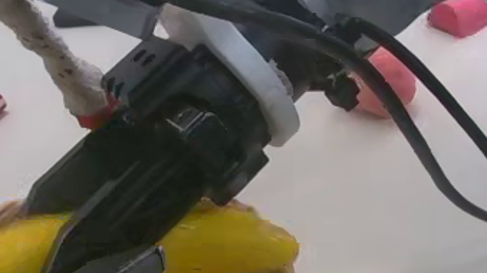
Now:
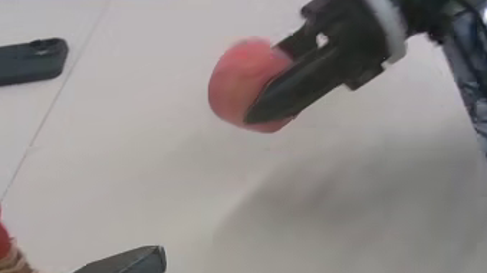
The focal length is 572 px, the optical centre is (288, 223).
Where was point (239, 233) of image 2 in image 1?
[323, 170]
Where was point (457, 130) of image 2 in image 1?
out of view
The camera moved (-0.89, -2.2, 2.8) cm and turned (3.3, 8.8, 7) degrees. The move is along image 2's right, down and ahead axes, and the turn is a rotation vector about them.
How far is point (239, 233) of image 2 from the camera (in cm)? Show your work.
In image 1: (323, 170)
Lens distortion: small
With the camera's turn undone = (323, 170) rotated by (-3.3, -8.8, -7) degrees = (230, 204)
Shift in y = 204 - 233 = -29 px
Pixels from centre = 204 - 223 = -19 px
Depth = (focal length * move down - pixels from centre * move ahead) / shift = (572 * (-2.2) - (-19) * 2.8) / (-29) = (-1258.4 - (-53.2)) / (-29) = -1205.2 / (-29) = 41.6 cm
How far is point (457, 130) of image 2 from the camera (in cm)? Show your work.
In image 1: out of view, so can't triangulate
Estimated depth ~ 48.6 cm
